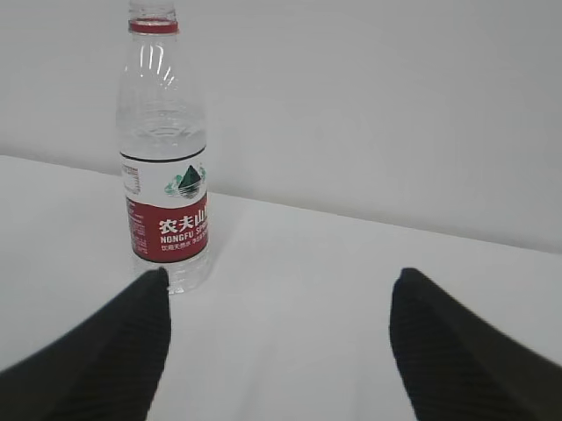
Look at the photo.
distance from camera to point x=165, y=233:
0.330 m.
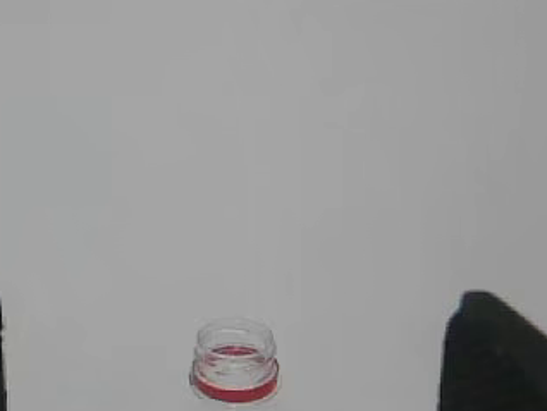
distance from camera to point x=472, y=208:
0.470 m.
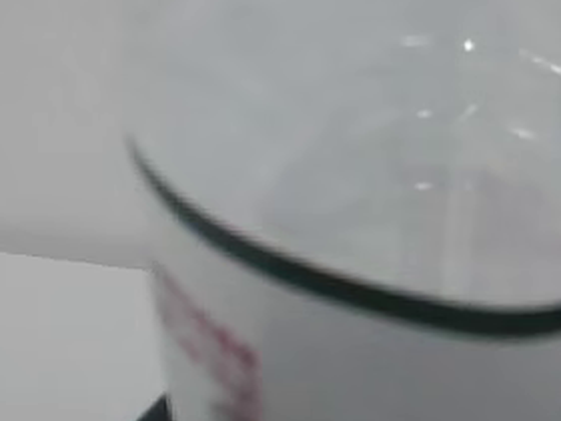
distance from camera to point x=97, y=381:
0.401 m.
